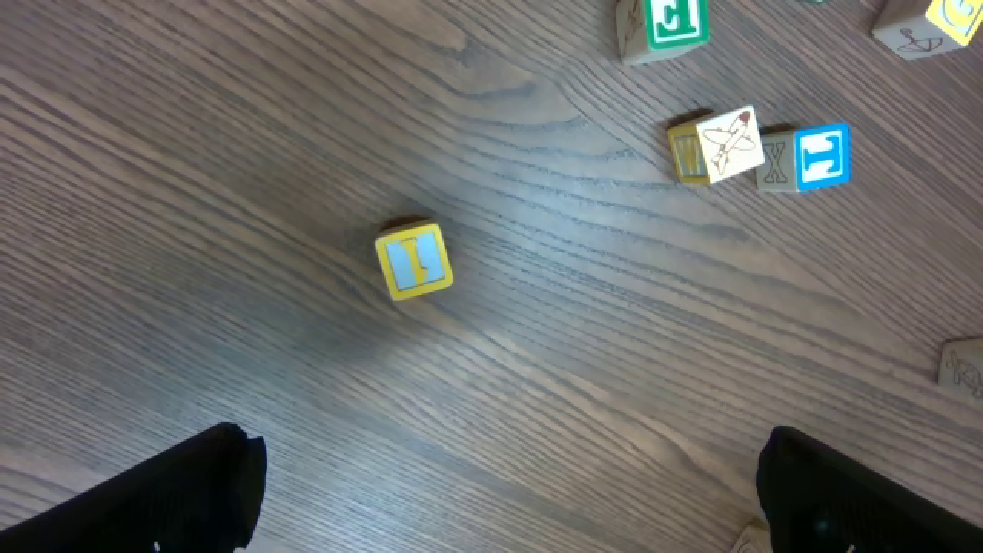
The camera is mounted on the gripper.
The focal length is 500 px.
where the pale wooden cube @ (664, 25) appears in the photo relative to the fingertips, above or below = above
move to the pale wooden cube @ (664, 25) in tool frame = 77mm right, 76mm up, 179mm forward
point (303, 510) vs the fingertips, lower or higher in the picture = lower
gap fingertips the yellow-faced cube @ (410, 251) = 141mm
